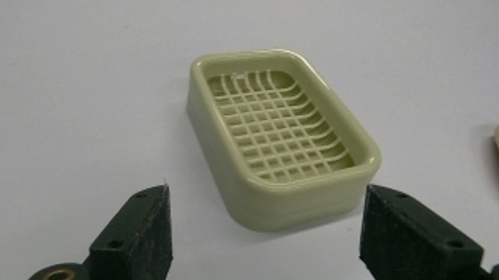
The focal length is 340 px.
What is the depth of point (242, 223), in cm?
18.2
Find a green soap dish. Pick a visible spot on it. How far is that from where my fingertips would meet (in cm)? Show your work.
Where the fingertips would meet: pixel (261, 209), depth ≈ 11.2 cm
Green soap dish: pixel (292, 152), depth ≈ 20.1 cm
Forward = object depth - fingertip depth = 20.1 - 11.2 = 8.9 cm
Right of the fingertips ≈ 2.7 cm
Down from the fingertips ≈ -2.8 cm
Distance = √(forward² + right² + down²) = √(8.9² + 2.7² + (-2.8)²) = 9.7 cm
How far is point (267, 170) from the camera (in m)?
0.19
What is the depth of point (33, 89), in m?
0.23
